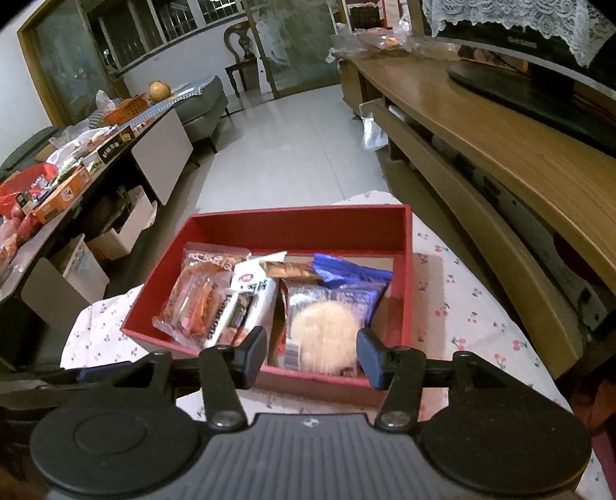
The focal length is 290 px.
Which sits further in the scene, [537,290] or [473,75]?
[473,75]

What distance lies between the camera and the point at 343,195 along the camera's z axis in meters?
0.915

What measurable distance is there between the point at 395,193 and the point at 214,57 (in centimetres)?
328.1

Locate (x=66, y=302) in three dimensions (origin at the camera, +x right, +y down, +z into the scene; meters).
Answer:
(-0.524, 0.075, 0.442)

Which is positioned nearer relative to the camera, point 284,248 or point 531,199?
point 531,199

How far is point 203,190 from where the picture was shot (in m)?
1.206

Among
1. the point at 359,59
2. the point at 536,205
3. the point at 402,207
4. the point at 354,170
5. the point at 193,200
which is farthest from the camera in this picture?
the point at 193,200

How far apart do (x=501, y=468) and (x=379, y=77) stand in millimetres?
685

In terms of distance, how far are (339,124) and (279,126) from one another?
39.4cm

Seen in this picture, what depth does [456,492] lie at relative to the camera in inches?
1.29

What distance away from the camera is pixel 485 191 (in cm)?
33.2

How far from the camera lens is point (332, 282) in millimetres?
260

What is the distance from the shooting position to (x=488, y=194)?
12.84 inches

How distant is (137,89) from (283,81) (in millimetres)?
2111

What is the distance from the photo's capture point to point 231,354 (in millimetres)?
99

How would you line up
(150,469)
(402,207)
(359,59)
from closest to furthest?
(150,469)
(402,207)
(359,59)

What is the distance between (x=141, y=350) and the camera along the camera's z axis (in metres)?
0.316

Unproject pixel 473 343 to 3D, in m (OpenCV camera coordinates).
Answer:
(0.154, 0.073, 0.235)

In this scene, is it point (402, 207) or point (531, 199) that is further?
point (402, 207)

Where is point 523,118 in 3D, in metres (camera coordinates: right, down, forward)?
(0.299, -0.210, 0.282)

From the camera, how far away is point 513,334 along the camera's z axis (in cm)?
22.6

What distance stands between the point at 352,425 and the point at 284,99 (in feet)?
8.054
